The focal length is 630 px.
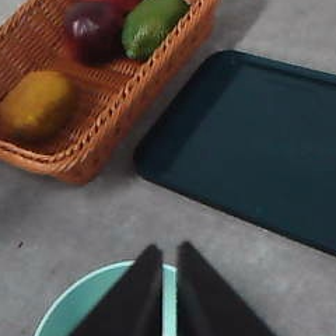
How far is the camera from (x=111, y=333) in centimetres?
8.9

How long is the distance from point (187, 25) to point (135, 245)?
0.662 feet

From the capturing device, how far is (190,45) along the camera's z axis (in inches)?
23.48

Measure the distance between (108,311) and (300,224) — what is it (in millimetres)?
391

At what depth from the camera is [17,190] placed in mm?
565

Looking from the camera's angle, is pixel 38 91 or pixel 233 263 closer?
pixel 233 263

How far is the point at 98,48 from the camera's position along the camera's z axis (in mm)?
601

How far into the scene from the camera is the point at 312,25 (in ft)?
1.995

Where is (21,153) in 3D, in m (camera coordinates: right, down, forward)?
(-0.117, -0.012, 0.504)

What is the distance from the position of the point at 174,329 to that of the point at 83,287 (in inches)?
2.67

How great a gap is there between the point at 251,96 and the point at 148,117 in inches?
3.78

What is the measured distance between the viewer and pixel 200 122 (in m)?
0.559

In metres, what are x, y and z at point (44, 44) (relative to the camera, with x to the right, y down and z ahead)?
(-0.128, -0.128, 0.645)

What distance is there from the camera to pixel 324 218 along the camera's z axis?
1.543ft

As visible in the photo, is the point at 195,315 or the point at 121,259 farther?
the point at 121,259

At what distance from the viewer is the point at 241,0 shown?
2.160ft

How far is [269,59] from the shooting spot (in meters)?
0.584

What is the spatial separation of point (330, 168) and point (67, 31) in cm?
28.0

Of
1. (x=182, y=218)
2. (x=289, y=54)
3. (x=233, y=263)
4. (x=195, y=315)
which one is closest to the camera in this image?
(x=195, y=315)

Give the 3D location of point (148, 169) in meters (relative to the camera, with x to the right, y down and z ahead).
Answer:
(-0.016, 0.002, 0.539)

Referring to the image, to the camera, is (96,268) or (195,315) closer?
(195,315)

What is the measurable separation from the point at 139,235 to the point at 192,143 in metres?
0.097

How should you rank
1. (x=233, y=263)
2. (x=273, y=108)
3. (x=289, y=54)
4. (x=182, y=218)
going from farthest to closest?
(x=289, y=54)
(x=273, y=108)
(x=182, y=218)
(x=233, y=263)
